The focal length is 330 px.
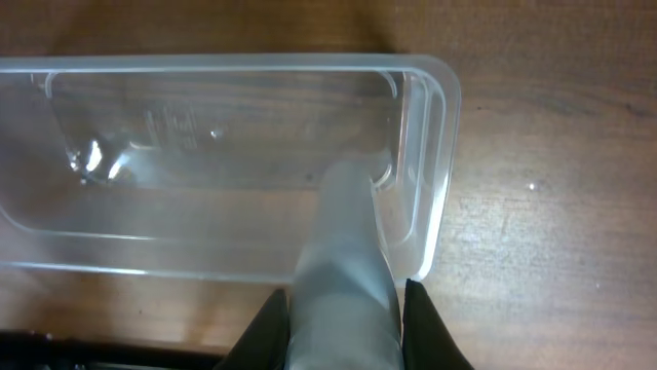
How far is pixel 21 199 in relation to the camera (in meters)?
0.33

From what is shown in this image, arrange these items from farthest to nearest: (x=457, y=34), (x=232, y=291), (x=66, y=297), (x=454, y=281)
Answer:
1. (x=66, y=297)
2. (x=232, y=291)
3. (x=454, y=281)
4. (x=457, y=34)

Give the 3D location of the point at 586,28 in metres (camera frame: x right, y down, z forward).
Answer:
(0.172, -0.102, 0.217)

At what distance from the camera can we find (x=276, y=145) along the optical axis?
0.28m

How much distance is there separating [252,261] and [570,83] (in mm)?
307

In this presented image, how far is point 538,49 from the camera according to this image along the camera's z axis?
0.23 m

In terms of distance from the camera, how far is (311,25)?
23.1 centimetres

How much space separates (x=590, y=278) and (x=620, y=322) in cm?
7.2

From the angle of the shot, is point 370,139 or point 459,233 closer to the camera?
point 370,139

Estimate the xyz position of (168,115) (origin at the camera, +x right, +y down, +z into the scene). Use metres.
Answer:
(-0.128, -0.056, 0.272)

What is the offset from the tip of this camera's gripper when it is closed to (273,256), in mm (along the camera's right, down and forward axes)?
(-51, 37, 236)

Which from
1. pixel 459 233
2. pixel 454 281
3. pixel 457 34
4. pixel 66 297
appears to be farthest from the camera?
pixel 66 297

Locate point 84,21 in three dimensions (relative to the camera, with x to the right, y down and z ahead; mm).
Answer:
(-178, -120, 244)

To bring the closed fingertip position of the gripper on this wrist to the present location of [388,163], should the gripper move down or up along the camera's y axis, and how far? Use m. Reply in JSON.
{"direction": "up", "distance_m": 0.051}

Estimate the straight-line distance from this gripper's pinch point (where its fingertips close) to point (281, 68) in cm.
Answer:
19.4

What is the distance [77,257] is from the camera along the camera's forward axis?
0.36 metres

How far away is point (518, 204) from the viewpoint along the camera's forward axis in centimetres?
28.0

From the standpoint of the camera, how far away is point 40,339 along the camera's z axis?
0.43 m

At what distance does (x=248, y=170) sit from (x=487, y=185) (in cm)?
20.1

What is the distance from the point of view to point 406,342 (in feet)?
0.26

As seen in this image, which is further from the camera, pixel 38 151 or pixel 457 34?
pixel 38 151

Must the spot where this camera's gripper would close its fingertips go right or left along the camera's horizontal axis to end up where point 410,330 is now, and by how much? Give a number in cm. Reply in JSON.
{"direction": "right", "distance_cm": 1.9}

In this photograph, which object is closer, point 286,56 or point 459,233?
point 286,56

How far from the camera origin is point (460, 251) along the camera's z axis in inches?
12.09

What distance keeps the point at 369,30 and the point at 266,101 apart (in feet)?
0.30

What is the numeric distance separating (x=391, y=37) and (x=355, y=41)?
0.98 inches

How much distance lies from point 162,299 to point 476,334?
35.0 cm
